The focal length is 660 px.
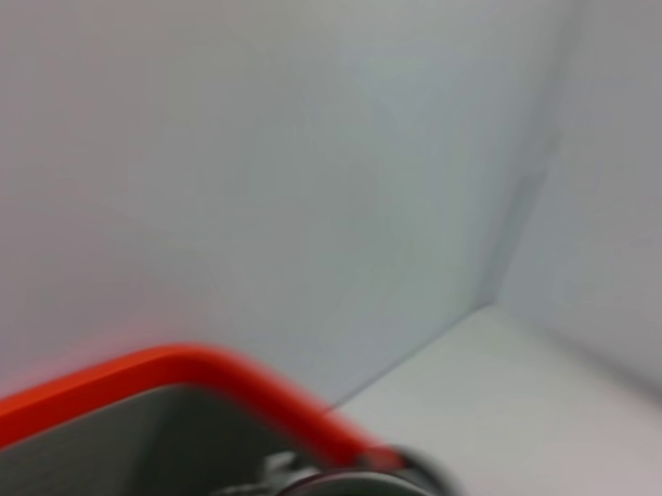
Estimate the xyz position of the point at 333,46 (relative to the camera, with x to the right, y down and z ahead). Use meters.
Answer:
(0.001, -0.118, 0.386)

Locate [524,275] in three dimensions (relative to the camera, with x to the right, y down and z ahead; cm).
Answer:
(25.5, 3.6, 87.3)

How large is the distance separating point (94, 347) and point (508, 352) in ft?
1.783

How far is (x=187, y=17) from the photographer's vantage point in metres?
0.297

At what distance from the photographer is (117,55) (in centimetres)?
27.6

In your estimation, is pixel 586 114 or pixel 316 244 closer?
pixel 316 244

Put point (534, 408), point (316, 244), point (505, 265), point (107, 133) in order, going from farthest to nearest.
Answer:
point (505, 265)
point (534, 408)
point (316, 244)
point (107, 133)

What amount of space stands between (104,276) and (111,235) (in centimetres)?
2.1

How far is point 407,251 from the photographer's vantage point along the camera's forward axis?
585mm

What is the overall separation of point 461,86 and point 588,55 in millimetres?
300

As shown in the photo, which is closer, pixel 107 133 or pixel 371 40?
pixel 107 133

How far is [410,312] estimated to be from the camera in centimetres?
64.3

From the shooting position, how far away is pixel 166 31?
290 mm

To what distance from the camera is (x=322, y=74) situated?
0.388m

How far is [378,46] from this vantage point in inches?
16.62

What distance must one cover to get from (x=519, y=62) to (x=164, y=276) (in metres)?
0.412

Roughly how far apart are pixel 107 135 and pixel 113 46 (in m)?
0.038

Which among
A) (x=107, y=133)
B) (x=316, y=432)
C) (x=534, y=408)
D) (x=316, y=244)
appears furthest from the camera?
(x=534, y=408)

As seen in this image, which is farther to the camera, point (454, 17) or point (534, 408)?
point (534, 408)

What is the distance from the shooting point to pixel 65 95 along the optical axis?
10.45 inches

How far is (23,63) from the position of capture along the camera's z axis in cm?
24.7

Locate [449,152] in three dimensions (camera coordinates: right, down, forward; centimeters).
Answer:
(10.2, -8.3, 57.0)

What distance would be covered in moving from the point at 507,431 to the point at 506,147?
0.280 m
